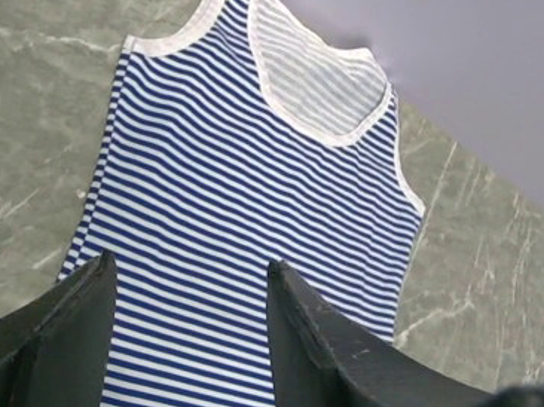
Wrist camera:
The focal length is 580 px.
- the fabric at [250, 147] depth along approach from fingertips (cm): 31
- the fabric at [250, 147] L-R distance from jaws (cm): 4 to the right
